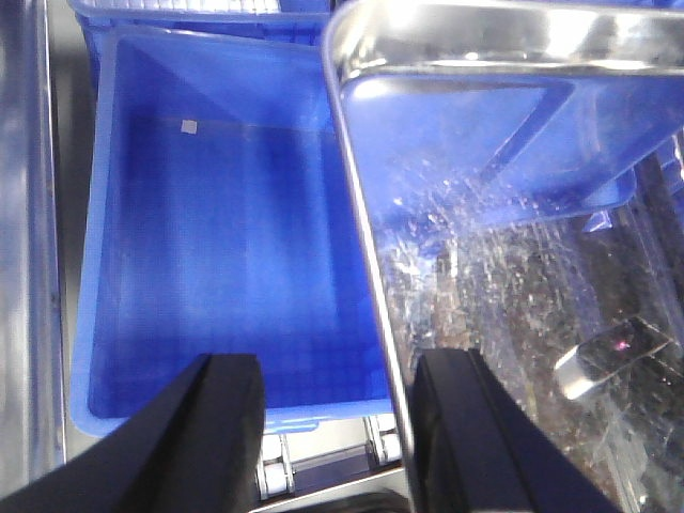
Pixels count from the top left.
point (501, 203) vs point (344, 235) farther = Point (344, 235).
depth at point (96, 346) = 0.398 metres.
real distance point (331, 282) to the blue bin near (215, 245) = 0.159 metres.
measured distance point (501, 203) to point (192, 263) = 0.456 metres.
